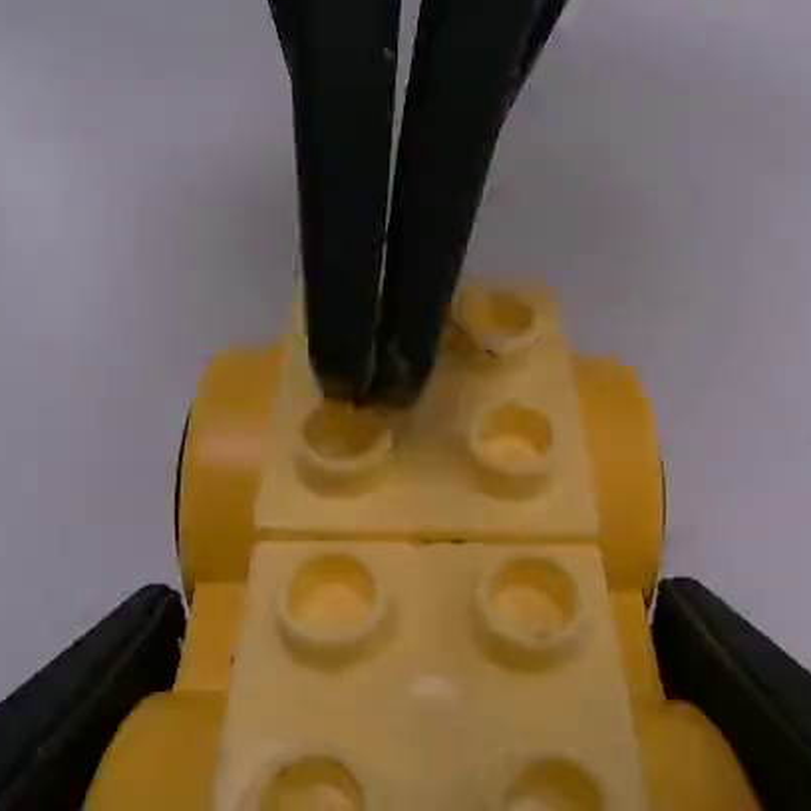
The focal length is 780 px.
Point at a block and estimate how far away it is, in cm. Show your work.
Position in the image: (412, 676)
Edges: (233, 675), (623, 675)
Size in pixels = 623 − 233 = 390 px
Physical size ≈ 3.2 cm
Depth = focal length × physical size / size in pixels = 780 × 3.2 / 390 = 6.4 cm
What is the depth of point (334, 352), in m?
0.068
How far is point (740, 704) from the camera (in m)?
0.070
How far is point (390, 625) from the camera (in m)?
0.067
